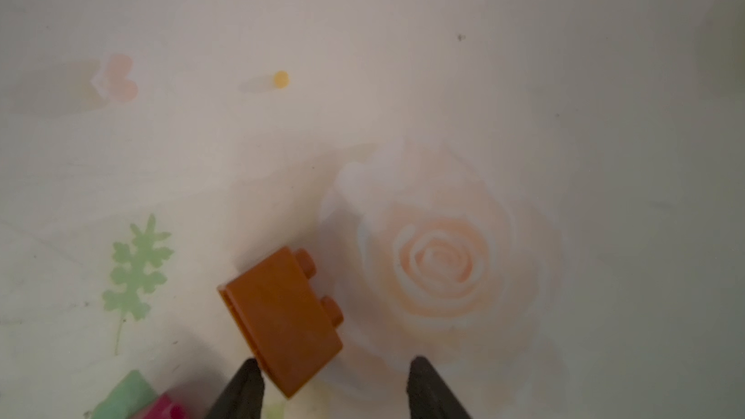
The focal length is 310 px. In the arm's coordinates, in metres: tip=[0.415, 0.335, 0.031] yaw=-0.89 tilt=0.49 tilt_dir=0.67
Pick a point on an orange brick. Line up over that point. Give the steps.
Orange brick: pixel (284, 320)
Spot straight below the gripper: (336, 358)
Gap right in the picture ~ -0.018 m
Gap up in the picture ~ 0.013 m
Picture right, in the arm's axes = (cos(yaw), sin(yaw)) = (cos(-0.89), sin(-0.89)) = (0.629, -0.777)
Picture up, in the arm's axes = (-sin(yaw), cos(yaw)) = (0.777, 0.629)
Move = gap right * picture right + gap up * picture up = -0.018 * (0.629, -0.777) + 0.013 * (0.777, 0.629) = (-0.001, 0.022) m
Goal = tip + move = (0.415, 0.335) + (-0.001, 0.022) = (0.414, 0.357) m
Length of the move = sqrt((-0.001)**2 + 0.022**2) = 0.022 m
Already lined up (within 0.02 m)? 0.022 >= 0.02, so no
